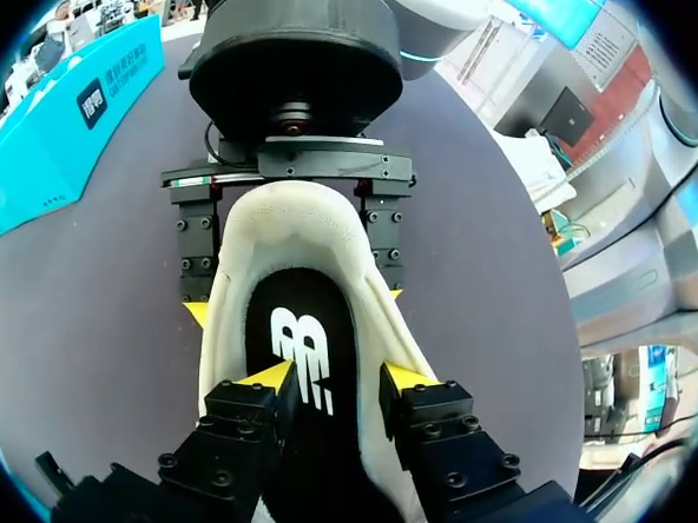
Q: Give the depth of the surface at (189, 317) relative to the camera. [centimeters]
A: 15 cm
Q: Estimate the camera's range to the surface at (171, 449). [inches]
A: 4 in
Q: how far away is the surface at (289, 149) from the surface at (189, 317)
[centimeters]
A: 13 cm
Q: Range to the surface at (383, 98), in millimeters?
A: 67 mm
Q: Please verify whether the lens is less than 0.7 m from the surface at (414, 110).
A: yes
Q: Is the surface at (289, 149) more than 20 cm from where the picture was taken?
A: no
